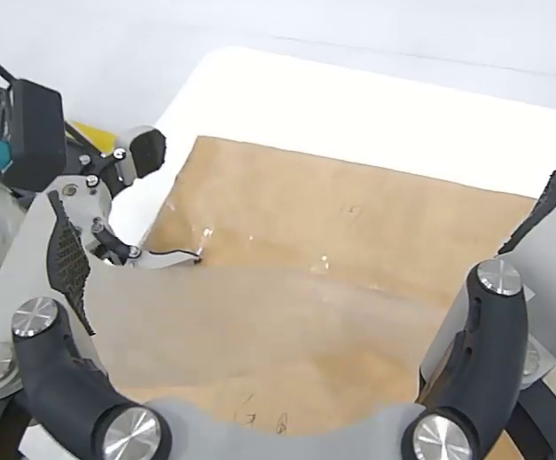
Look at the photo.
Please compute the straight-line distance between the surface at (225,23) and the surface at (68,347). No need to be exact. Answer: The distance is about 188 cm.
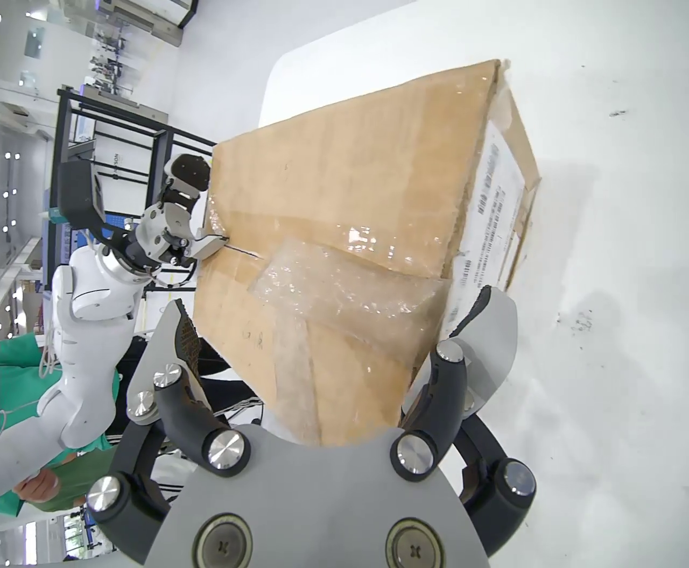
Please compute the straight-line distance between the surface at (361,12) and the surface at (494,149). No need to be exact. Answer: The distance is about 172 cm.
